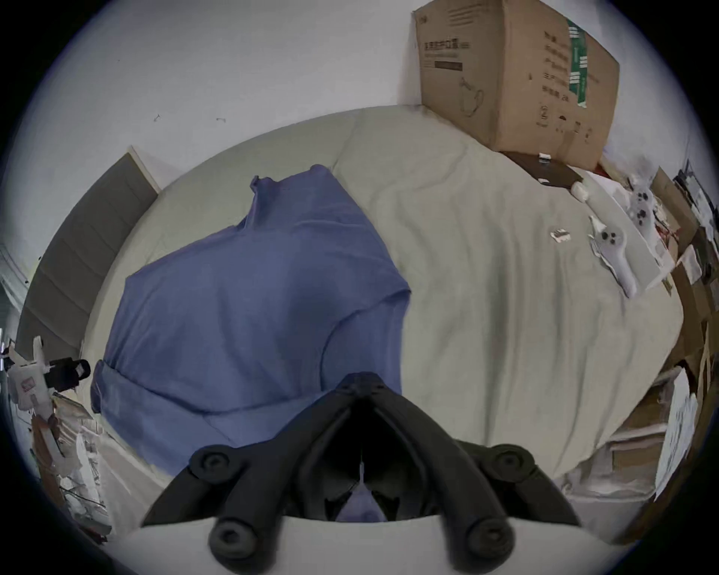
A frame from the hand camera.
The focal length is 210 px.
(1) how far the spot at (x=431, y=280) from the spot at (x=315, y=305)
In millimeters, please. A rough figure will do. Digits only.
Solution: 127
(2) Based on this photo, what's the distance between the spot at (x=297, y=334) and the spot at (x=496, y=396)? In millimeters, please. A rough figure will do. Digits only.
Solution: 201
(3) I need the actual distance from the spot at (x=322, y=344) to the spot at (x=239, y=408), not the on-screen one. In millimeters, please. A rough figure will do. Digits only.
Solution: 114
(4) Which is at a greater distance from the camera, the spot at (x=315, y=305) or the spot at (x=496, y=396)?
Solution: spot at (x=315, y=305)
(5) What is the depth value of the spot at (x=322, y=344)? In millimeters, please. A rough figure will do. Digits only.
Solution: 199
